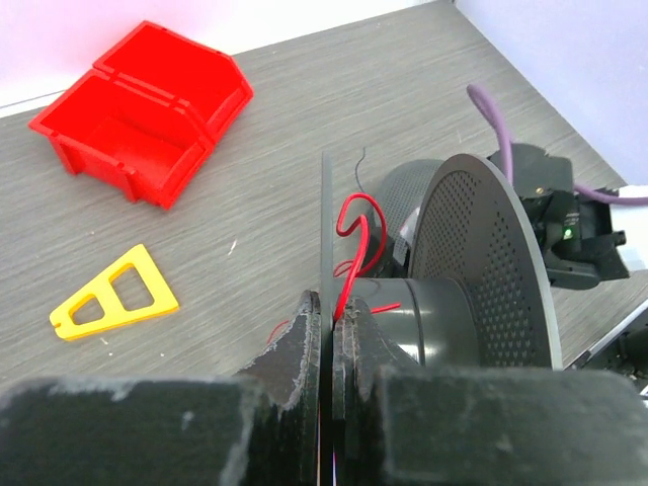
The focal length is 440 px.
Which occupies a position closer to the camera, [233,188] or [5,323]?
[5,323]

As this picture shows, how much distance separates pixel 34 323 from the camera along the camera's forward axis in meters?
0.509

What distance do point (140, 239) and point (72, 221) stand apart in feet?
0.289

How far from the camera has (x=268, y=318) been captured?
21.76 inches

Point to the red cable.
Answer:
(361, 248)

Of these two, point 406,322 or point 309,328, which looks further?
point 406,322

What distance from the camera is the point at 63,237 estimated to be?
560mm

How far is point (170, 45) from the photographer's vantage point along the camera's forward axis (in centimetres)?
65.4

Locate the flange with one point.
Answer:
(325, 233)

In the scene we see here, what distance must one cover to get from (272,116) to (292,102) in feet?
0.152

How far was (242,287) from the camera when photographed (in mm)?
567

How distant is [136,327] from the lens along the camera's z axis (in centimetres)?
52.3

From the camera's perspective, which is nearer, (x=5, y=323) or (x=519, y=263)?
(x=519, y=263)

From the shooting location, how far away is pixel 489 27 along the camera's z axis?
915 millimetres

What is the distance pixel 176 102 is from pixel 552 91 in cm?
69.9

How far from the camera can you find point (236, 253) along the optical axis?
1.922 feet

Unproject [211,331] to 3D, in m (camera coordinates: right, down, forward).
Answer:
(-0.136, 0.107, 0.535)

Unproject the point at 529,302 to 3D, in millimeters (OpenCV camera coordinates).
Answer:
(65, 19, 135)

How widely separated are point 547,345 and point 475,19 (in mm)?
1000
